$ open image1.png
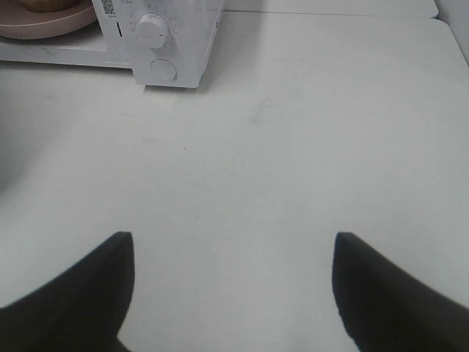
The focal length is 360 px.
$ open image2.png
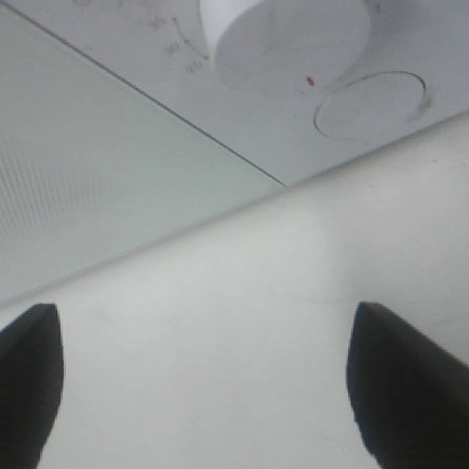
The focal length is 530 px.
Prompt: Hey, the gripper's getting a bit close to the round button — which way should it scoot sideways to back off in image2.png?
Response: Left

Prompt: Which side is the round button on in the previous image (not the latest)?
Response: Left

